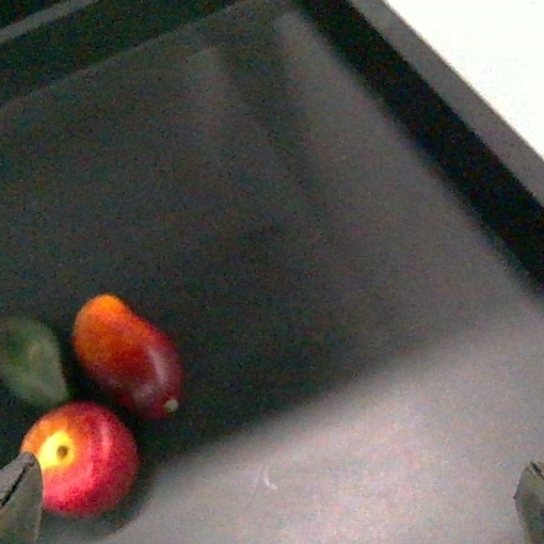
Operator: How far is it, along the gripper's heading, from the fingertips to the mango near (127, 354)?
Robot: About 0.290 metres along the axis.
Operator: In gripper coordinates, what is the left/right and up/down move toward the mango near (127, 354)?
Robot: It's 0.085 metres to the left and 0.147 metres down.
